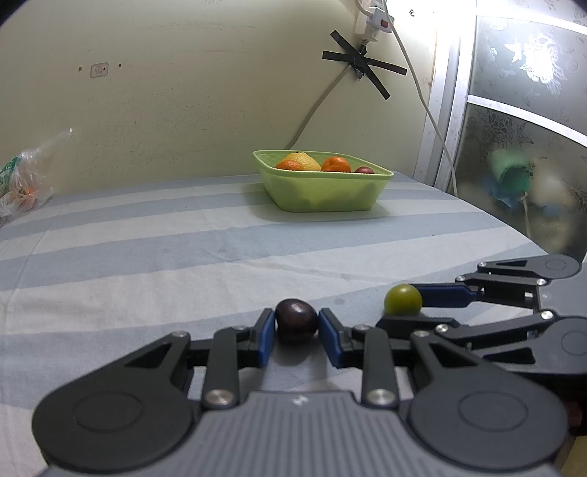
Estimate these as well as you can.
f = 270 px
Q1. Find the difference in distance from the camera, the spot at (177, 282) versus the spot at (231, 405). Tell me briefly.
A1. About 137 mm.

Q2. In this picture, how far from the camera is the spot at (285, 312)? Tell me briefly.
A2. It's roughly 149 mm from the lens.

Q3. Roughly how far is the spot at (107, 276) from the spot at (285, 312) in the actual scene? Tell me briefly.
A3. The distance is about 156 mm.

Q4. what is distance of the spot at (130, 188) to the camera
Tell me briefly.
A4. I'd say 382 mm.

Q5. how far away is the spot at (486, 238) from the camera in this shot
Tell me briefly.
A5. Roughly 330 mm.

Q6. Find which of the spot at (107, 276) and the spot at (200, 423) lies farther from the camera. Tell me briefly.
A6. I think the spot at (107, 276).

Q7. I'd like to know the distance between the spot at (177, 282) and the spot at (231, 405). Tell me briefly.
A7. Somewhere around 158 mm.

